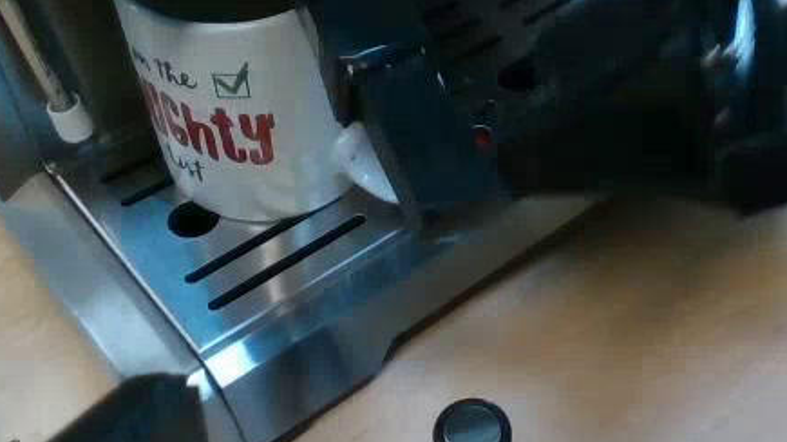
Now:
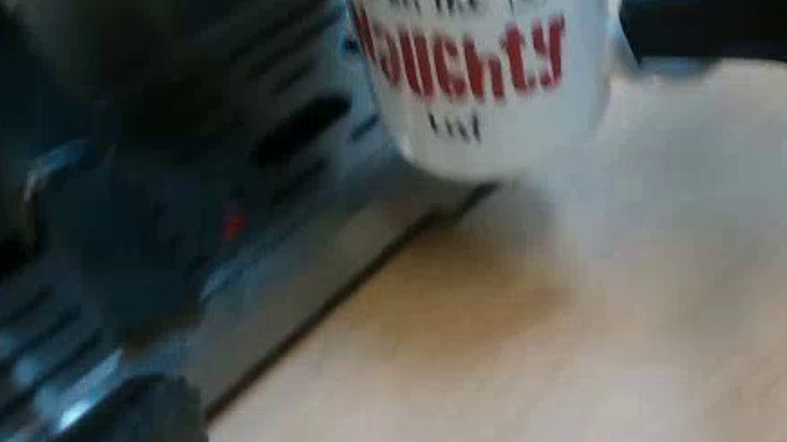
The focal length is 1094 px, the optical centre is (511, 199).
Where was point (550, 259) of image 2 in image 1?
[780, 222]
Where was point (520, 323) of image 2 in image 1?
[742, 280]
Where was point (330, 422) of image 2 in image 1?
[546, 346]
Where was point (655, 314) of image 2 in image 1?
out of view
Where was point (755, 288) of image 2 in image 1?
out of view
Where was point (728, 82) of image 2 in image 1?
out of view
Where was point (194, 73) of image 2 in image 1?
out of view
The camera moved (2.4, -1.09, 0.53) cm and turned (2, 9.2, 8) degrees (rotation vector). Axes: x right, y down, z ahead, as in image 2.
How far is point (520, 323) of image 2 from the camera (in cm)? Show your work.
In image 1: (742, 280)
Lens distortion: small
With the camera's turn undone = (742, 280) rotated by (-2, -9.2, -8) degrees = (575, 296)
Disparity in x = 575 − 520 = 55 px
Pixels from centre = 575 − 511 = 64 px
Depth = (focal length × move right − pixels from centre × move ahead) / disparity = (1094 × 2.4 − 64 × 0.53) / 55 = (2625.6 − 33.92) / 55 = 2591.68 / 55 = 47.1 cm
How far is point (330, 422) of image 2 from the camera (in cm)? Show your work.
In image 1: (546, 346)
Lens distortion: small
With the camera's turn undone = (546, 346) rotated by (-2, -9.2, -8) degrees = (393, 392)
Disparity in x = 393 − 330 = 63 px
Pixels from centre = 393 − 511 = -118 px
Depth = (focal length × move right − pixels from centre × move ahead) / disparity = (1094 × 2.4 − (-118) × 0.53) / 63 = (2625.6 − (-62.54)) / 63 = 2688.14 / 63 = 42.7 cm
